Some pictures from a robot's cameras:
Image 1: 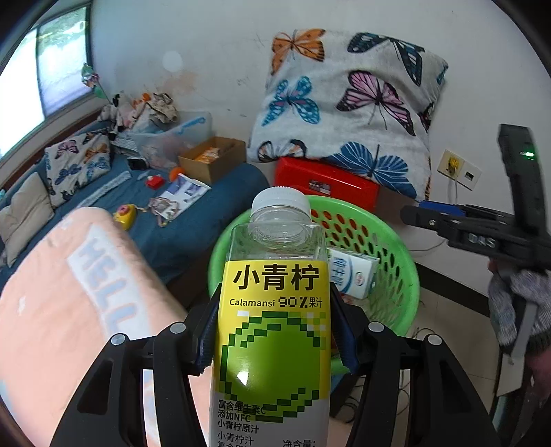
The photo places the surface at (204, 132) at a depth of 0.963 m.
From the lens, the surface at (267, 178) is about 1.009 m away.
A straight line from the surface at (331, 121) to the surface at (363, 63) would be 0.188 m long.
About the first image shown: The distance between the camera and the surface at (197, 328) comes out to 0.077 m.
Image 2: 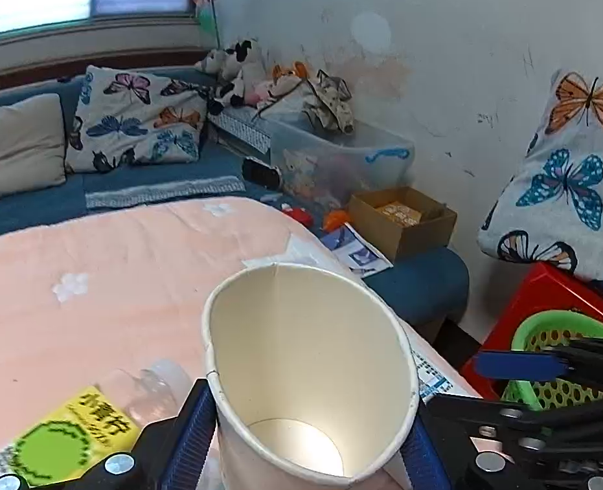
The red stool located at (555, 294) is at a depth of 0.609 m.
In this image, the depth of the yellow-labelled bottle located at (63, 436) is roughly 0.169 m.
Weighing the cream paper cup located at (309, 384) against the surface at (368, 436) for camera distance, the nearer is the surface at (368, 436).
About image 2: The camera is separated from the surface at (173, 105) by 1.627 m.
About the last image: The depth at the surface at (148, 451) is 0.077 m.
